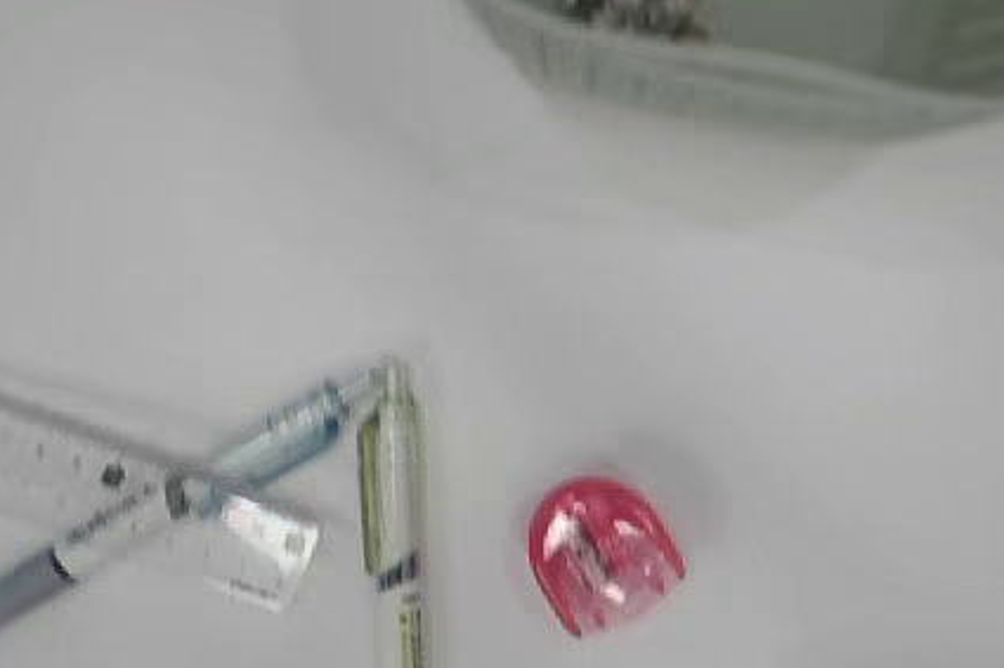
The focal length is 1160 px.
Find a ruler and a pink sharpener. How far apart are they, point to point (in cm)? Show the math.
Ruler: at (50, 468), depth: about 30.6 cm
Pink sharpener: at (605, 555), depth: about 30.5 cm
Offset in the image plane: about 14.7 cm
Depth offset = 30.6 - 30.5 = 0.1 cm
Total distance = sqrt(offset in the image plane^2 + depth offset^2) = sqrt(14.7^2 + 0.1^2) = 14.7 cm
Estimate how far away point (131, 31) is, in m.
0.304
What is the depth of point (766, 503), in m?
0.320
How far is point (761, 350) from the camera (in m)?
0.317
